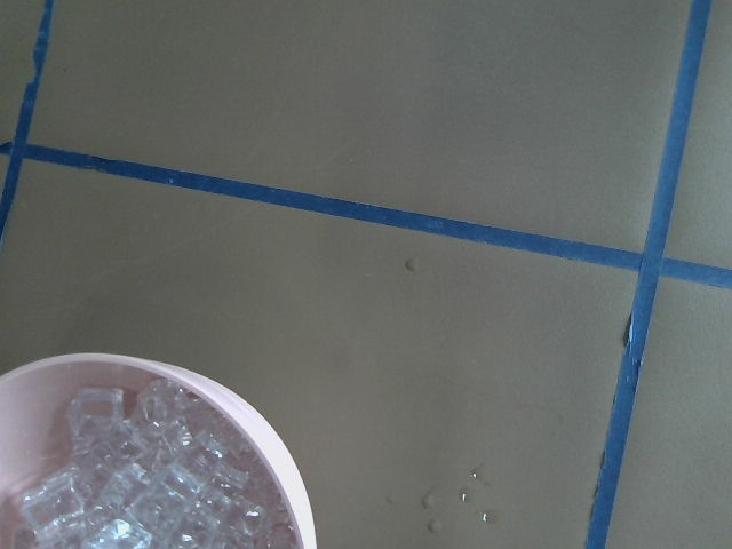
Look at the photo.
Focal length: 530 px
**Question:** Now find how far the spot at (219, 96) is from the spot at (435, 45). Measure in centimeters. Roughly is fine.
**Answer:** approx. 14 cm

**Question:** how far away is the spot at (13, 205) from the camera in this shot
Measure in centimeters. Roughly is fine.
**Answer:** approx. 35 cm

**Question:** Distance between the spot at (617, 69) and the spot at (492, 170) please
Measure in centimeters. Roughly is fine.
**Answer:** approx. 9 cm

